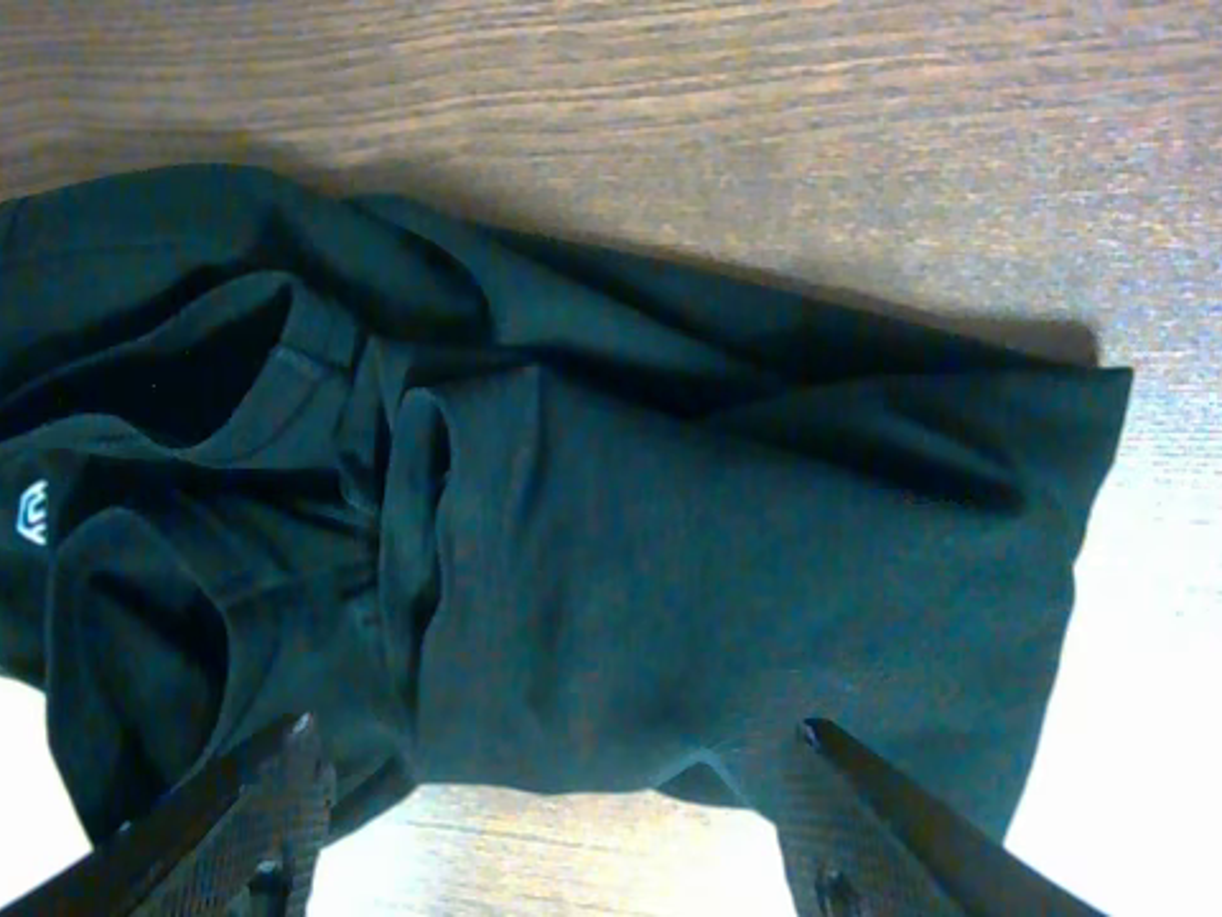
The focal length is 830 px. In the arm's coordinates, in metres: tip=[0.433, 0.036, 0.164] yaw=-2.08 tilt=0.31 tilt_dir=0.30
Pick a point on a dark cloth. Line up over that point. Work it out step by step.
Dark cloth: pixel (561, 508)
Where the gripper would land: (662, 485)
Offset right in the image: about -0.028 m
Offset up in the image: about -0.008 m
Image right, in the arm's axes = (cos(yaw), sin(yaw)) = (cos(-2.08), sin(-2.08)) = (-0.487, -0.873)
Image up, in the arm's axes = (-sin(yaw), cos(yaw)) = (0.873, -0.487)
Move = offset right * image right + offset up * image up = -0.028 * (-0.487, -0.873) + (-0.008) * (0.873, -0.487) = (0.007, 0.028) m
Goal = tip + move = (0.433, 0.036) + (0.007, 0.028) = (0.440, 0.064) m
Length of the move = sqrt(0.007^2 + 0.028^2) = 0.029 m
Lined up before the move (within 0.02 m)? 0.029 >= 0.02, so no
